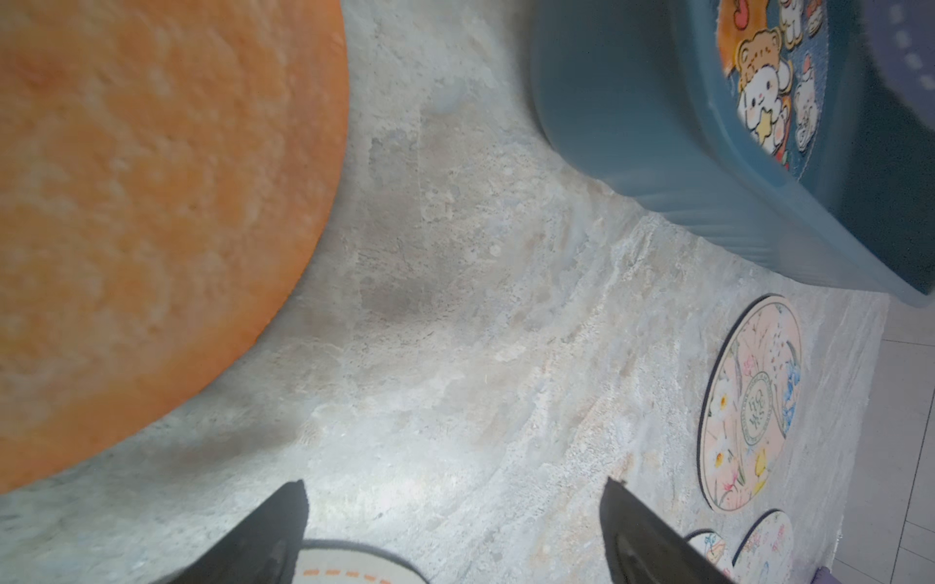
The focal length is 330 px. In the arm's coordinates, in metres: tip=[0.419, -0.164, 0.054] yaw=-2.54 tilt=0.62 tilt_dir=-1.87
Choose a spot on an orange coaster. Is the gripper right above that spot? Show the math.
Orange coaster: at (151, 202)
Going straight down, the gripper lands at: (410, 427)
Offset right in the picture: about -0.069 m
Offset up in the picture: about 0.074 m
Picture right, in the arm's axes = (cos(yaw), sin(yaw)) = (cos(-2.54), sin(-2.54)) = (-0.824, -0.566)
Picture up, in the arm's axes = (-sin(yaw), cos(yaw)) = (0.566, -0.824)
Move = offset right * picture right + offset up * picture up = -0.069 * (-0.824, -0.566) + 0.074 * (0.566, -0.824) = (0.099, -0.022) m
Goal = tip + move = (0.419, -0.164) + (0.099, -0.022) = (0.518, -0.186) m
Length of the move = sqrt(0.099^2 + (-0.022)^2) = 0.101 m
Lined up (within 0.02 m)? 0.101 >= 0.02, so no
